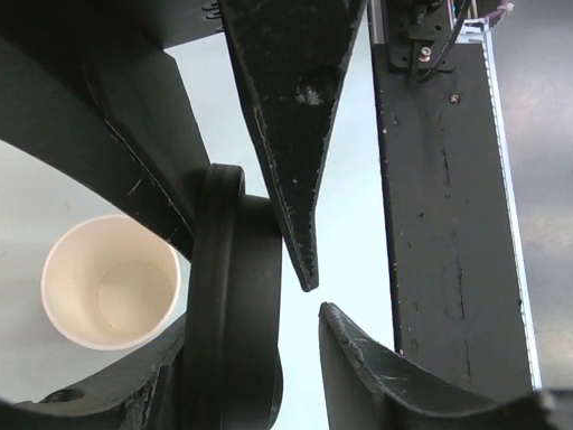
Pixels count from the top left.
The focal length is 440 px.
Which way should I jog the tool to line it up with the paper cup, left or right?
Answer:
Left
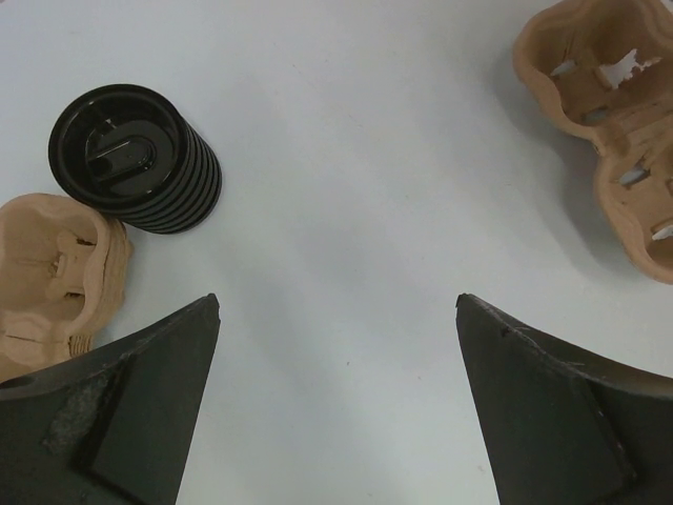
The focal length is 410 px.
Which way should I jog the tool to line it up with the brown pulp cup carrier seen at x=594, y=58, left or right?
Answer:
Right
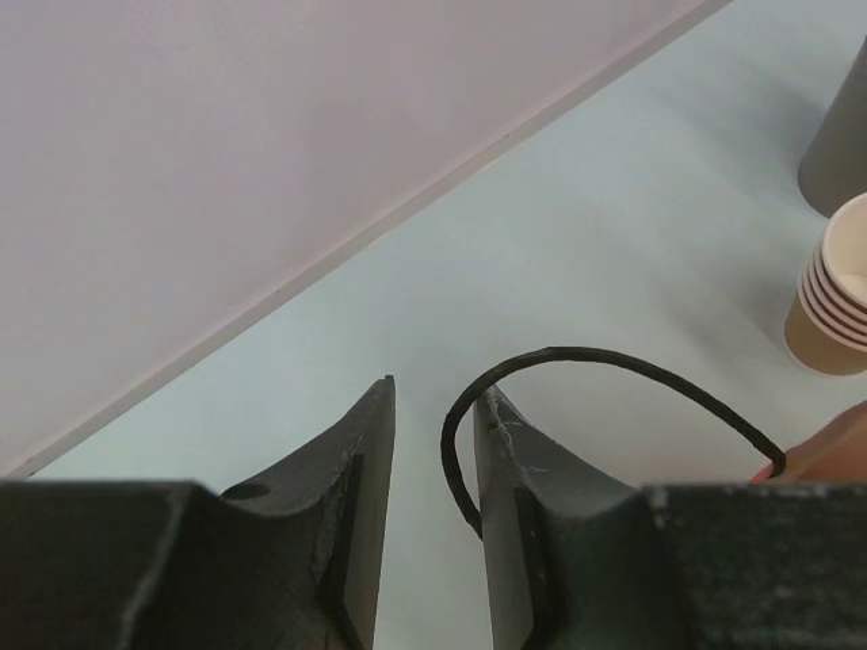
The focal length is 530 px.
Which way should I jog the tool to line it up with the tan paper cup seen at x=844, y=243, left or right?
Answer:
Right
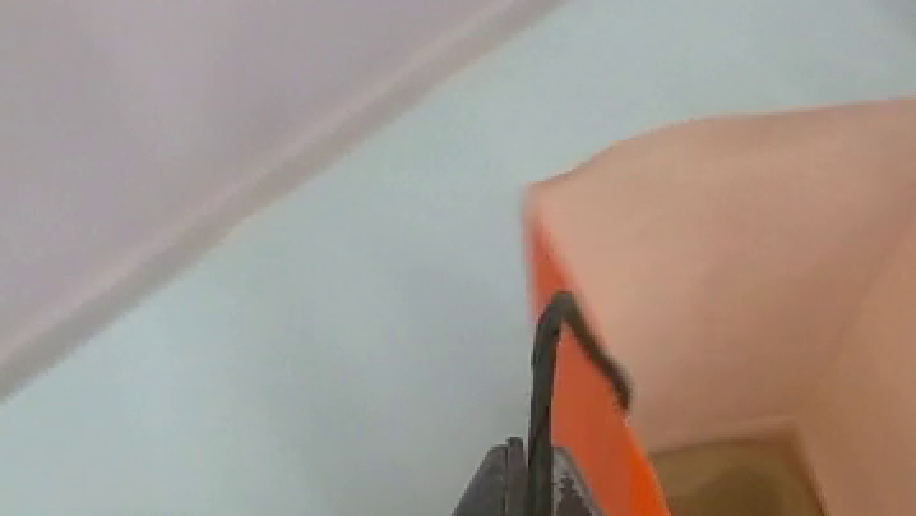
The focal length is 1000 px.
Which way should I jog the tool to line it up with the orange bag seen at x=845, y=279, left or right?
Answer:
Right
